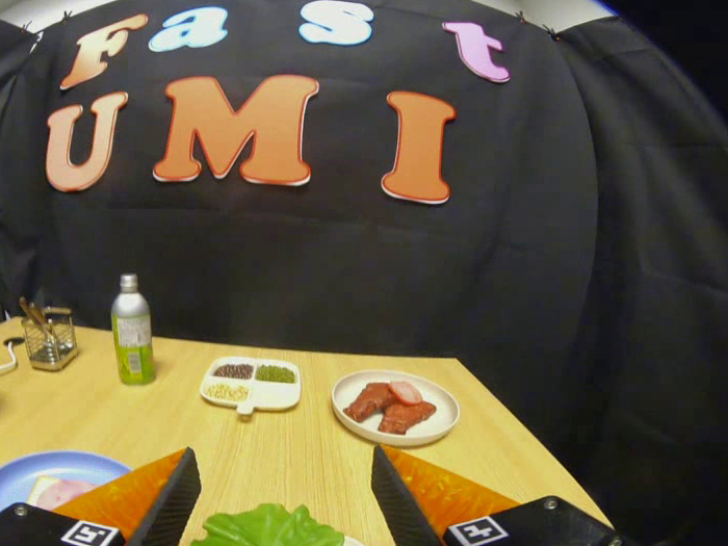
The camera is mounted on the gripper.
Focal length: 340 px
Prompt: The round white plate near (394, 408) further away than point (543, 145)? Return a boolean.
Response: false

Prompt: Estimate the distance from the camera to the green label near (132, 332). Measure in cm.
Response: 40.4 cm

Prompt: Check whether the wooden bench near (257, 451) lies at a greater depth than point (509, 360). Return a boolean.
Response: false

